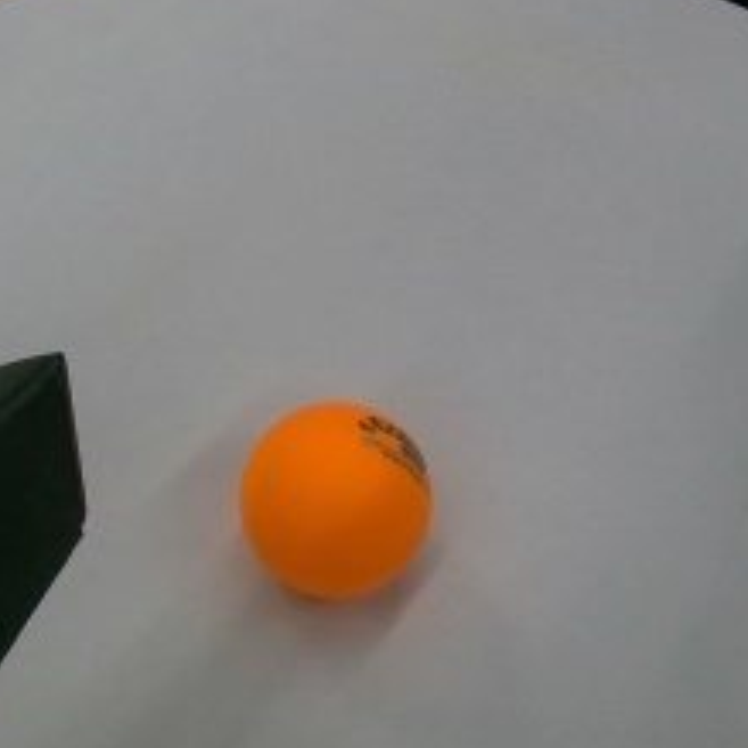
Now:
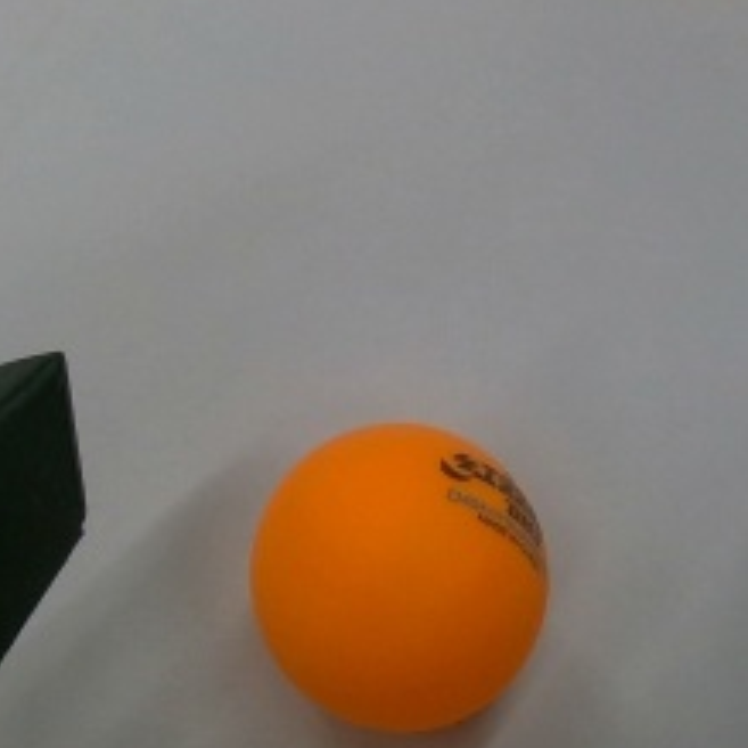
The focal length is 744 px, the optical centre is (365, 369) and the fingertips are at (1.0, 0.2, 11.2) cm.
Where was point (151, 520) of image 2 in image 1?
[153, 491]
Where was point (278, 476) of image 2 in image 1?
[247, 450]
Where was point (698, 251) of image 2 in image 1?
[545, 270]
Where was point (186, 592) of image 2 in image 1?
[185, 537]
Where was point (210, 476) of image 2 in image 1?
[194, 456]
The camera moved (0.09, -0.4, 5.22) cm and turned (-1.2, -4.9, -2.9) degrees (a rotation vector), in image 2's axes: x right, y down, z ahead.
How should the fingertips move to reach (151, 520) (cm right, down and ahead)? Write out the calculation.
Same point in image 1: (153, 491)
Lens distortion: small
Corrected for the turn = (153, 491) rotated by (1.2, 4.9, 2.9) degrees = (216, 464)
Shift in x = 216 - 151 = 65 px
Pixels from centre = 216 - 365 = -149 px
Depth = (focal length * move right - pixels from centre * move ahead) / shift = (744 * 0.09 - (-149) * 5.22) / 65 = (66.96 - (-777.78)) / 65 = 844.74 / 65 = 13.0 cm
Right of the camera = (x - centre x) * depth / focal length = (151 - 365) * 13.0 / 744 = -3.7 cm
Down from the camera = (y - centre y) * depth / focal length = (520 - 369) * 13.0 / 744 = 2.6 cm
Offset = (right, down, depth) - fingertips = (-3.7, 2.6, 13.0) - (1.0, 0.2, 11.2) = (-4.7, 2.4, 1.8) cm
Between the fingers? no
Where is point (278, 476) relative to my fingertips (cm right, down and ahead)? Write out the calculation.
Same point in image 1: (247, 450)
Lens distortion: small
Corrected for the turn = (247, 450) rotated by (1.2, 4.9, 2.9) degrees = (308, 429)
Shift in y = 429 - 476 = -47 px
Pixels from centre = 429 - 369 = 60 px
Depth = (focal length * move down - pixels from centre * move ahead) / shift = (744 * (-0.4) - 60 * 5.22) / (-47) = (-297.6 - 313.2) / (-47) = -610.8 / (-47) = 13.0 cm
Right of the camera = (x - centre x) * depth / focal length = (278 - 365) * 13.0 / 744 = -1.5 cm
Down from the camera = (y - centre y) * depth / focal length = (476 - 369) * 13.0 / 744 = 1.9 cm
Offset = (right, down, depth) - fingertips = (-1.5, 1.9, 13.0) - (1.0, 0.2, 11.2) = (-2.5, 1.7, 1.8) cm
Between the fingers? no
